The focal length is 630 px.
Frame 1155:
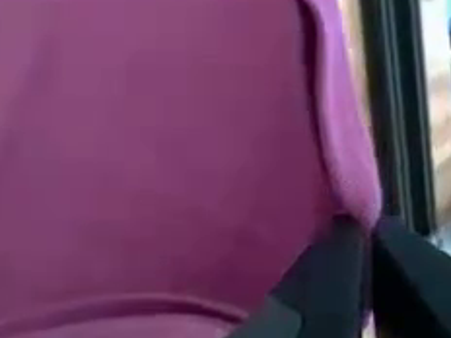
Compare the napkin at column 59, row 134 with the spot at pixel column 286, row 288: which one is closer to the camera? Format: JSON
{"answer": "spot at pixel column 286, row 288"}
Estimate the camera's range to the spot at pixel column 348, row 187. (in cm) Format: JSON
{"answer_cm": 10.4}
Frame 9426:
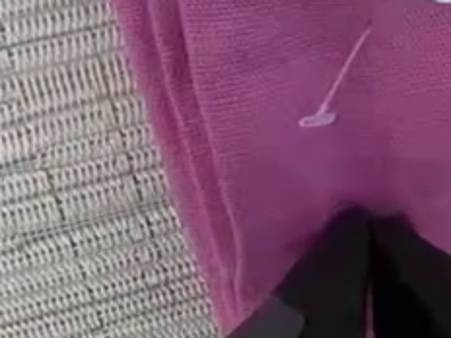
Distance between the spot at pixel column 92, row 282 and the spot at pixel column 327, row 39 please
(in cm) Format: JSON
{"answer_cm": 5.5}
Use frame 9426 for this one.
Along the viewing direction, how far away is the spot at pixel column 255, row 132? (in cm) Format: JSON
{"answer_cm": 9.8}
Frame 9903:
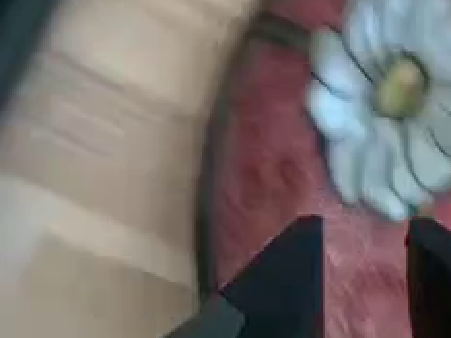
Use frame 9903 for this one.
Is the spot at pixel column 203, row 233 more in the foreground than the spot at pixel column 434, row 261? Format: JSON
{"answer": false}
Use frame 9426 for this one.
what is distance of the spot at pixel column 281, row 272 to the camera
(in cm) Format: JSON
{"answer_cm": 10.7}
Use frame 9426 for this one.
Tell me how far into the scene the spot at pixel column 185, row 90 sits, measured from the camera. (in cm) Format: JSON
{"answer_cm": 9.8}
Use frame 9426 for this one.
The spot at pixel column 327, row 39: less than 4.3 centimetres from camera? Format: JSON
{"answer": false}
